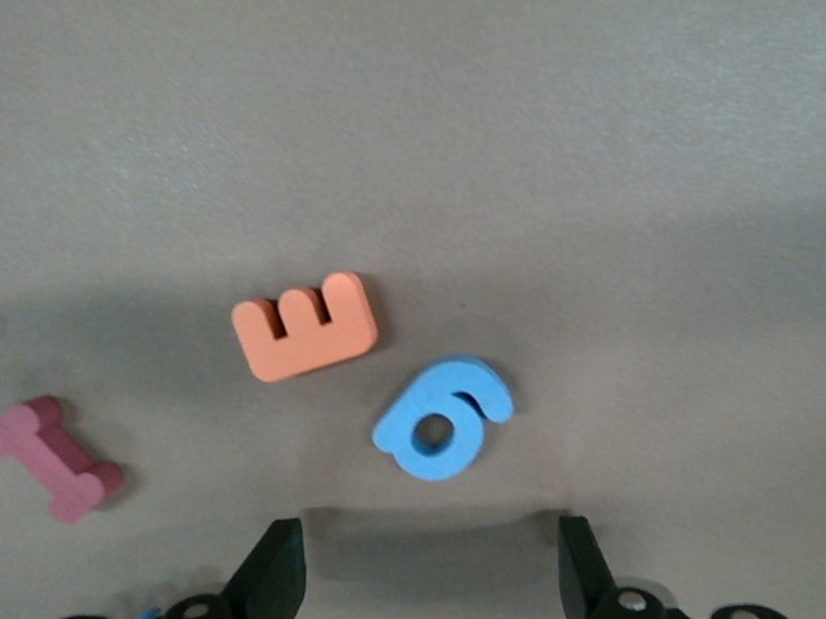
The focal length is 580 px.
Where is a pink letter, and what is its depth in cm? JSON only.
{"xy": [53, 459], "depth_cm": 14.7}
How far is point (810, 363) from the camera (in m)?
0.145
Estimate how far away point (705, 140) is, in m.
0.136
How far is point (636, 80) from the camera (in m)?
0.134
